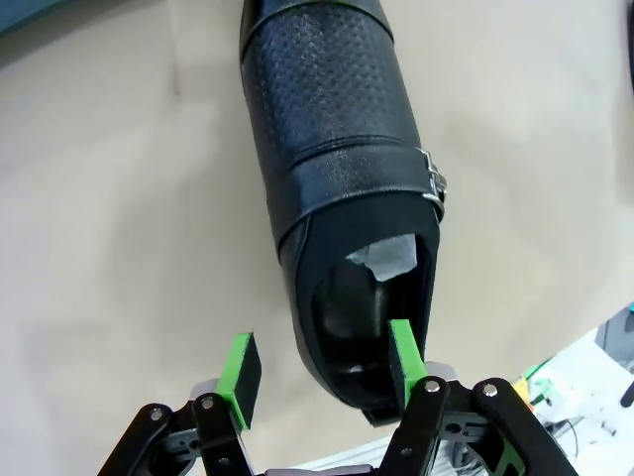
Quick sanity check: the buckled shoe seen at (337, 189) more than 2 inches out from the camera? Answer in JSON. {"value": true}
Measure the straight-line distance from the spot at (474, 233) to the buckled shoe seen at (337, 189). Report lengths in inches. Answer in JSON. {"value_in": 6.8}
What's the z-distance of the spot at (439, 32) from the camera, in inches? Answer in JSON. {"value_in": 8.0}
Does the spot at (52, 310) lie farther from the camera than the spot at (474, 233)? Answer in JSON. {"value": false}
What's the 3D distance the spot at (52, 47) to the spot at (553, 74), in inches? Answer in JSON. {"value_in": 14.5}
